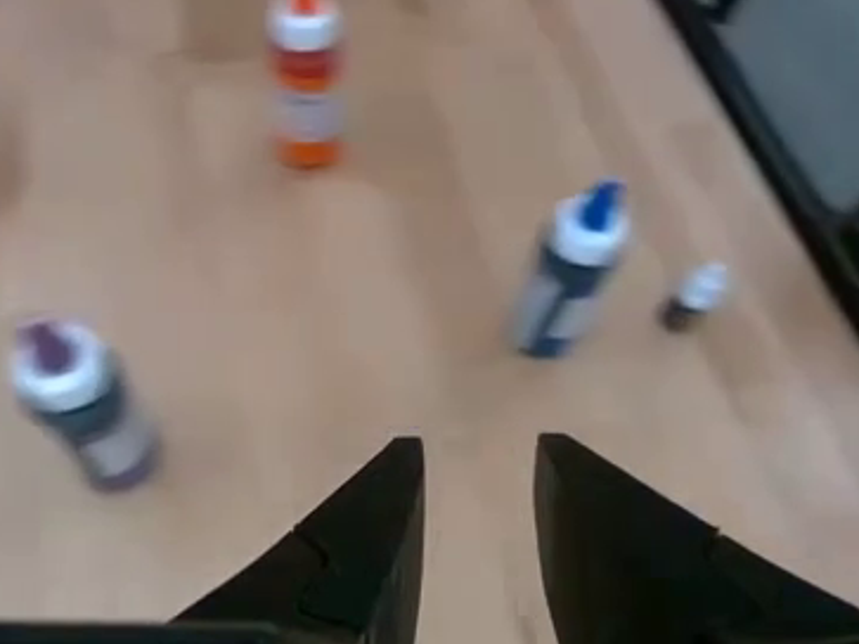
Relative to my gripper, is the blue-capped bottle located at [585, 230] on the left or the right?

right

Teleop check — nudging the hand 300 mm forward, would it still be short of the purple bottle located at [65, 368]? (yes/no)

No.

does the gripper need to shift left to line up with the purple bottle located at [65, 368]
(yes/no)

Yes.

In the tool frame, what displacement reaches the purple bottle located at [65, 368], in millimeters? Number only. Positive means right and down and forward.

(-127, 44, 140)

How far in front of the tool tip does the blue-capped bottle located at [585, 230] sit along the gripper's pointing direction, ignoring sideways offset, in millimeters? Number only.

215

